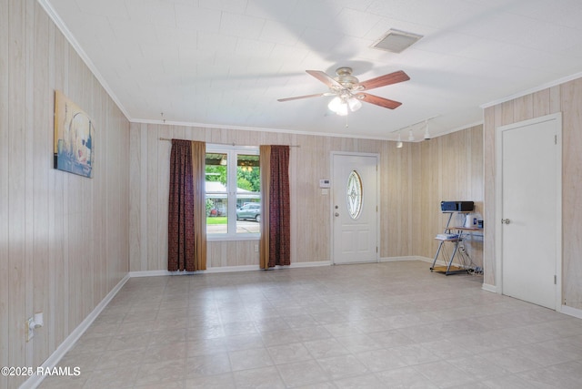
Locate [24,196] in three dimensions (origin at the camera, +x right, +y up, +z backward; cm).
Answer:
(-158, -1, -183)

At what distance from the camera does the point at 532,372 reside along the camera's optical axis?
2225 millimetres

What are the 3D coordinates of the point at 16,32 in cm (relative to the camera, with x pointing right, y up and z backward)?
(-156, 92, -176)

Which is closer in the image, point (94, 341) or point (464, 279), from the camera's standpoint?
point (94, 341)

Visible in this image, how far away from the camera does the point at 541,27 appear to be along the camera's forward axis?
2357mm

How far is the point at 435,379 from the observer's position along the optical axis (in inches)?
83.8

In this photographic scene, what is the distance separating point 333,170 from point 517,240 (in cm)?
312

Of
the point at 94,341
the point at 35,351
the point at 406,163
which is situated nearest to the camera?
the point at 35,351

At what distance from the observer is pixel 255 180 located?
18.4ft

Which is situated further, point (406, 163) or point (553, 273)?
point (406, 163)

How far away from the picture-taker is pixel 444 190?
19.4ft

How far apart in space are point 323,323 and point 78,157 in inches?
107

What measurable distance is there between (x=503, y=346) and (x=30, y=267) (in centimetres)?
357

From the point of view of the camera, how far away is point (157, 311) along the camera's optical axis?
3.45 meters

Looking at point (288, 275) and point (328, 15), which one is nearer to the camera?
point (328, 15)

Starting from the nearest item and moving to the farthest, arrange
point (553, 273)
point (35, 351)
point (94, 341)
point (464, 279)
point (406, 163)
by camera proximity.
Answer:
point (35, 351)
point (94, 341)
point (553, 273)
point (464, 279)
point (406, 163)

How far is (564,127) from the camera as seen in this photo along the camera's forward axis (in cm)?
339

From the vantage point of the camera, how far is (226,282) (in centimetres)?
466

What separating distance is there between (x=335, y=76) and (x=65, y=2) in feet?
7.57

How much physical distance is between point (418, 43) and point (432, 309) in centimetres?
278

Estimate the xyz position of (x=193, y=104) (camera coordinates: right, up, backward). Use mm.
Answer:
(-1335, 1229, -4223)

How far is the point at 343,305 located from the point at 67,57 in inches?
142

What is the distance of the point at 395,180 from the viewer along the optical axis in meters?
6.43
